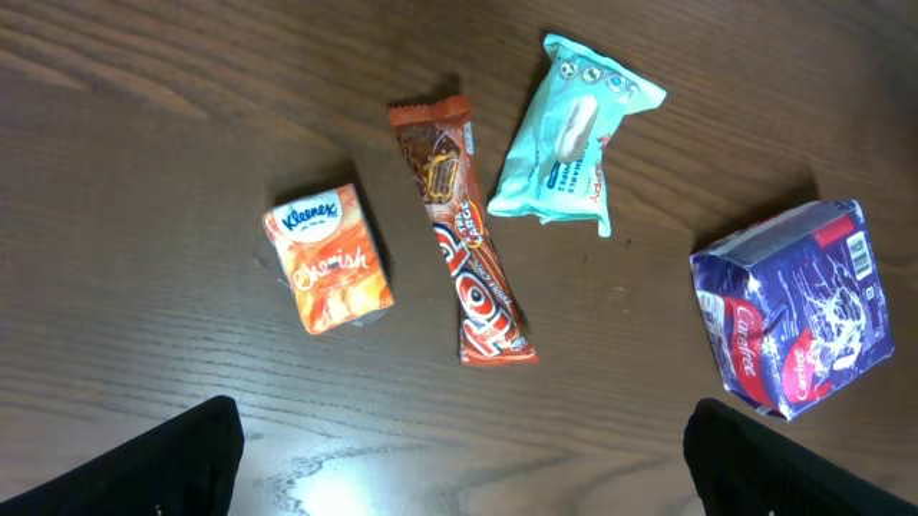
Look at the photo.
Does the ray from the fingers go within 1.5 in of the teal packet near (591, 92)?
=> no
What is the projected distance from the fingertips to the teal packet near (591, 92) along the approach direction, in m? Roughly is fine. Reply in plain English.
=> The gripper's remaining advance to be level with the teal packet near (591, 92) is 0.23 m.
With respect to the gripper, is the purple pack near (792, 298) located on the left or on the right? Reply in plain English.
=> To line up with the purple pack near (792, 298), the gripper must shift right.
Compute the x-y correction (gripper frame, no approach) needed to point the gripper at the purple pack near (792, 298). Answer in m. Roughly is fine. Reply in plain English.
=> The sideways and vertical offset from the gripper's axis to the purple pack near (792, 298) is 0.23 m to the right and 0.09 m down.
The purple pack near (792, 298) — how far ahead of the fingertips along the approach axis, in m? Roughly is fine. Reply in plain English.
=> The purple pack near (792, 298) lies ahead of the gripper tips, along the gripper axis, by 0.20 m.
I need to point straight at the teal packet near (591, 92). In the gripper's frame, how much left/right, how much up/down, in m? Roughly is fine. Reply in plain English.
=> In the gripper frame, pointing the fingers straight at the teal packet near (591, 92) calls for a shift of 0.08 m to the right and 0.04 m up.
